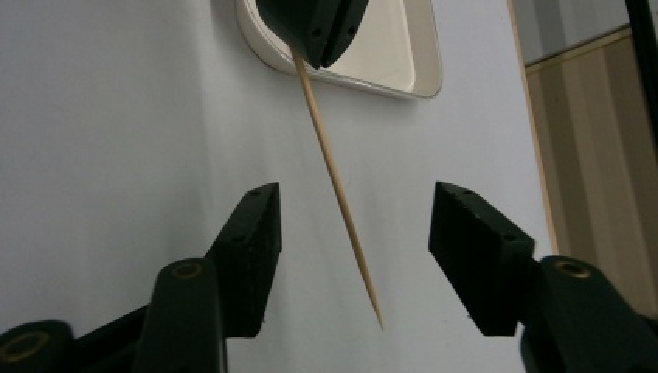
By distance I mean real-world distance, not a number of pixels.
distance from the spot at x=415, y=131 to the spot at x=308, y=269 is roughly 13 cm
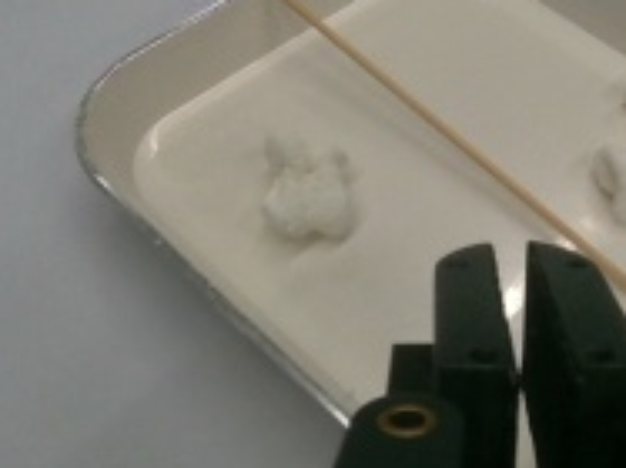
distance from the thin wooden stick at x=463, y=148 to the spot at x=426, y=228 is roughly 3 cm
